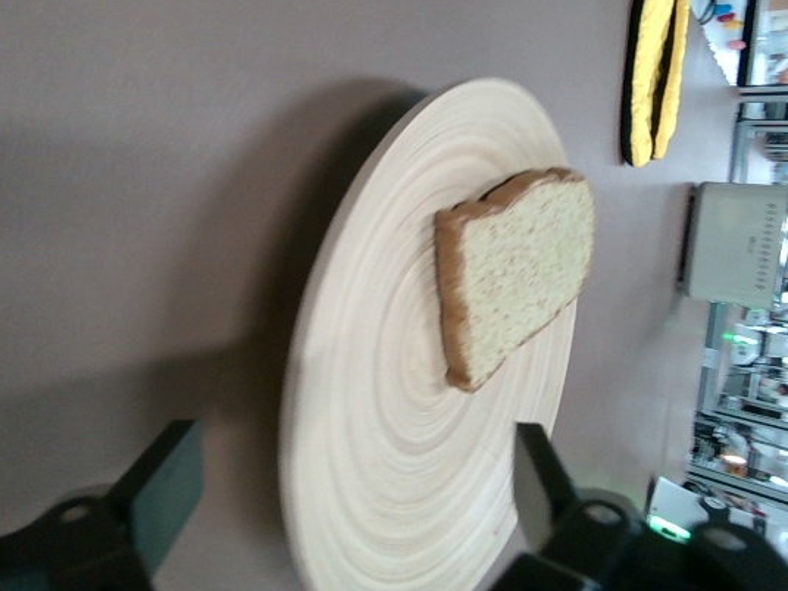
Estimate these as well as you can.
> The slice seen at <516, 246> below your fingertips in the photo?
no
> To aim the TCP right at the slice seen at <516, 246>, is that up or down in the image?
up
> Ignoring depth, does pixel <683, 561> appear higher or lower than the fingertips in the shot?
lower
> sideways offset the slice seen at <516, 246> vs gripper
87 millimeters to the right
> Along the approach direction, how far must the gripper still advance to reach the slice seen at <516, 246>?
approximately 195 millimeters
